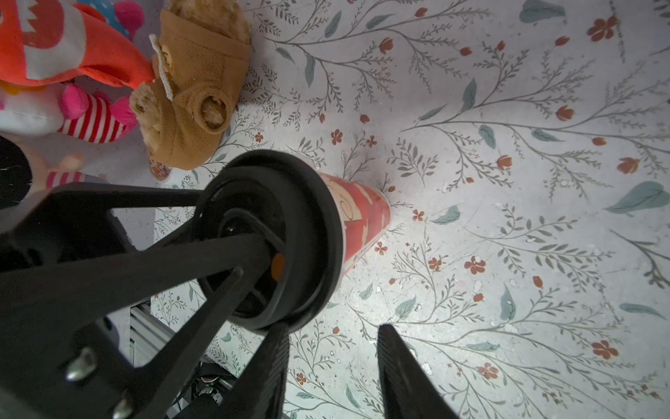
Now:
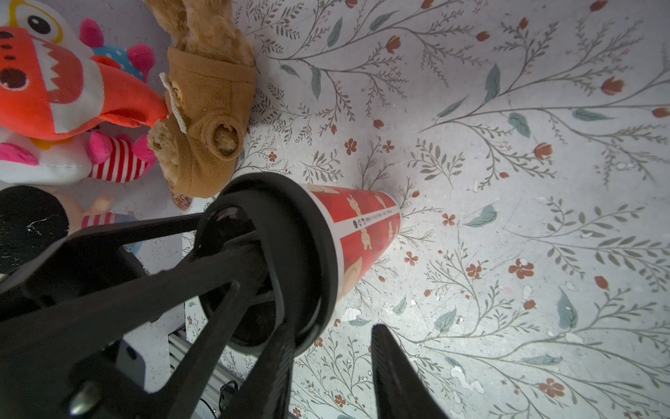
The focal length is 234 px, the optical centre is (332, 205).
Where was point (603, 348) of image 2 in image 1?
[532, 338]
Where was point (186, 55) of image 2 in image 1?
[180, 20]
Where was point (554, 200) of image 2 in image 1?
[508, 207]
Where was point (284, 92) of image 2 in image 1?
[277, 75]
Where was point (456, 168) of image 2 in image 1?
[430, 169]
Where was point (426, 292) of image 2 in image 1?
[391, 281]
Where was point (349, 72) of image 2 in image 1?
[342, 65]
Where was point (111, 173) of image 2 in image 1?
[84, 131]
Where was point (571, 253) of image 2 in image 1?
[517, 254]
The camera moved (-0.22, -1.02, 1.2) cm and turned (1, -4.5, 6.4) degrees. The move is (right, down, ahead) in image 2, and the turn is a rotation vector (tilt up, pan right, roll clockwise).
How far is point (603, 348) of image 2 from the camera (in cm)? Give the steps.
Match in image 1: (532, 338)
Lens distortion: small, but non-square pixels can throw off triangulation
Estimated depth ≈ 18.2 cm
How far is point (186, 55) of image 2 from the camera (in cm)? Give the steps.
Match in image 1: (180, 20)
Lens distortion: small, but non-square pixels can throw off triangulation
Estimated depth ≈ 27.8 cm
